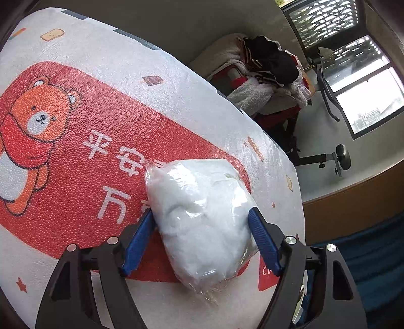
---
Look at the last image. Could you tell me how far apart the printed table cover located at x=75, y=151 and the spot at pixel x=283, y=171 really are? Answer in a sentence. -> The straight-line distance between the printed table cover located at x=75, y=151 and the spot at pixel x=283, y=171 is 45.4 cm.
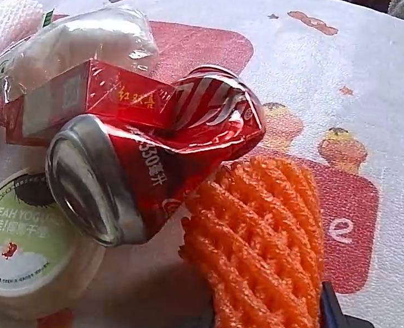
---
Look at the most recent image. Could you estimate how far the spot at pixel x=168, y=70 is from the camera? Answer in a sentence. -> From the look of it, the spot at pixel x=168, y=70 is 26.6 cm from the camera.
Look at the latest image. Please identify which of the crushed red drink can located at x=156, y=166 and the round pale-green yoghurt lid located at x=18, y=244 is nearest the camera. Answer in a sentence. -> Out of the crushed red drink can located at x=156, y=166 and the round pale-green yoghurt lid located at x=18, y=244, closest to the camera is the crushed red drink can.
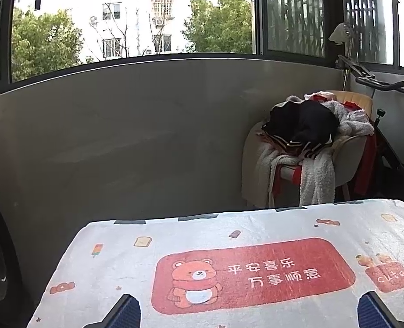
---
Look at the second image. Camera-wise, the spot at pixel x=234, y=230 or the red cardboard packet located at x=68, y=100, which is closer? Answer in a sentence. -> Measured from the camera, the closer of the spot at pixel x=234, y=230 and the red cardboard packet located at x=68, y=100 is the spot at pixel x=234, y=230.
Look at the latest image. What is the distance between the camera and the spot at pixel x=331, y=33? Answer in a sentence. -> The estimated depth of the spot at pixel x=331, y=33 from the camera is 185.1 cm.
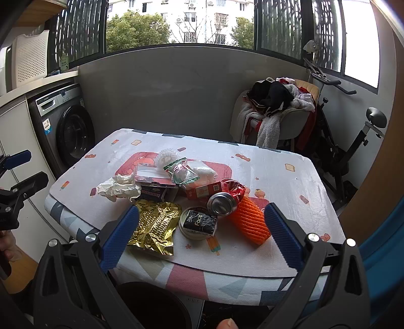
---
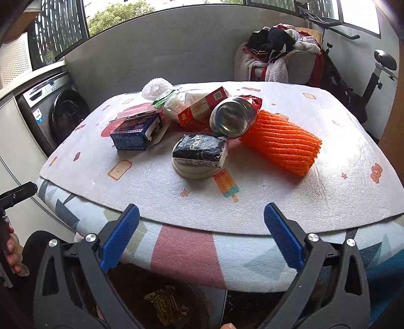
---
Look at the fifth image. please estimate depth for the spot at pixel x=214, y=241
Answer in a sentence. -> Seen from the camera, the spot at pixel x=214, y=241 lies at a depth of 14.6 cm.
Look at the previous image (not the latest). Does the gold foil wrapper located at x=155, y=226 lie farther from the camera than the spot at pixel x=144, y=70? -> No.
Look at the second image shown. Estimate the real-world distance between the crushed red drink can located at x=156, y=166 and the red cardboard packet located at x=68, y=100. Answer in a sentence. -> From the crushed red drink can located at x=156, y=166 to the red cardboard packet located at x=68, y=100 it is 5.3 cm.
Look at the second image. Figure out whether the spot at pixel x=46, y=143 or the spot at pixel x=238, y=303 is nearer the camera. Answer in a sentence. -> Depth-wise, of the spot at pixel x=238, y=303 and the spot at pixel x=46, y=143, the nearer is the spot at pixel x=238, y=303.
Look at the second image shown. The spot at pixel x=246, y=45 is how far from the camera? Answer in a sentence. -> The camera is separated from the spot at pixel x=246, y=45 by 28.7 cm.
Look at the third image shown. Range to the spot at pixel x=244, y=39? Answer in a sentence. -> Along the camera's viewing axis, the spot at pixel x=244, y=39 is 158.8 cm out.
